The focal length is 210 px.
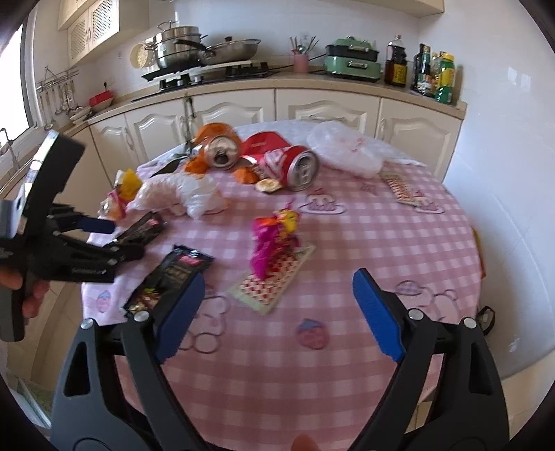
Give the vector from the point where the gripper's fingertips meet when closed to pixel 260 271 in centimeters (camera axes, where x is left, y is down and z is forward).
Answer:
(1.6, 1.1, 4.2)

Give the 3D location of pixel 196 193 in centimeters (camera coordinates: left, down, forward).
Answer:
(9.1, -2.3, 22.4)

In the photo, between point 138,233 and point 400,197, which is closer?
point 138,233

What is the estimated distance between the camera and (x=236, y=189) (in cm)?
28.4

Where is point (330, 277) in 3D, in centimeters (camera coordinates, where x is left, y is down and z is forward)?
(-4.5, 5.5, 17.9)

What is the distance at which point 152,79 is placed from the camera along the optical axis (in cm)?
85.6

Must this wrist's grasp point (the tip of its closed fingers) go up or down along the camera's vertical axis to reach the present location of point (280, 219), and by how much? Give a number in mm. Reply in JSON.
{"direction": "up", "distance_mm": 32}

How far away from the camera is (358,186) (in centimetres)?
28.3

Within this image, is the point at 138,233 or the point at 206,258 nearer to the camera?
the point at 206,258

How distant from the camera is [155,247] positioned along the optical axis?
8.13 inches

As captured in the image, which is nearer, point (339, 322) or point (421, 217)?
point (339, 322)

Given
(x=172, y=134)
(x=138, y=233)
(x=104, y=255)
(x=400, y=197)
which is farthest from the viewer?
(x=172, y=134)

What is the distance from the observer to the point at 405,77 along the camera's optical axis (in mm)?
774

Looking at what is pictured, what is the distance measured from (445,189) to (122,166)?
153.5cm

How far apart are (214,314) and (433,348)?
0.152m

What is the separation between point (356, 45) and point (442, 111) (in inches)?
17.74

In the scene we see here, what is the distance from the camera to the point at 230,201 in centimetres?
26.5

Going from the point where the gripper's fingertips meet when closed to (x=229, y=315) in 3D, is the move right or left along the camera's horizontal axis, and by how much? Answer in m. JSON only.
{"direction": "left", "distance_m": 0.041}

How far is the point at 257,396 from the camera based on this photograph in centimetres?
10.4

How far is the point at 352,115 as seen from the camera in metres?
0.738

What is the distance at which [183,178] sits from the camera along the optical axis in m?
0.229

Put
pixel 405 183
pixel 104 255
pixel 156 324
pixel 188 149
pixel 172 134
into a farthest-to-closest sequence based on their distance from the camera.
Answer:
pixel 172 134 > pixel 188 149 > pixel 405 183 > pixel 104 255 > pixel 156 324

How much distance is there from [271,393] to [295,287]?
0.299ft

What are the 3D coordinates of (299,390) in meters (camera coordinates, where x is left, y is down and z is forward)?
(-0.014, 0.119, 0.107)

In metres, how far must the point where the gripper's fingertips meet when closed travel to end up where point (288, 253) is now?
0.063

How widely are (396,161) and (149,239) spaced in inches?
15.97

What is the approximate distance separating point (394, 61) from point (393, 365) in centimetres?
117.5
